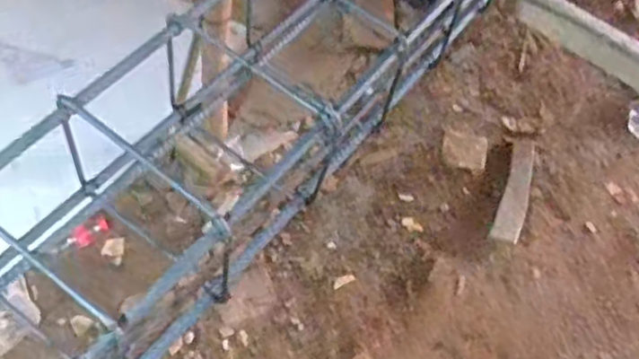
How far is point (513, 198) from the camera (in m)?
1.776
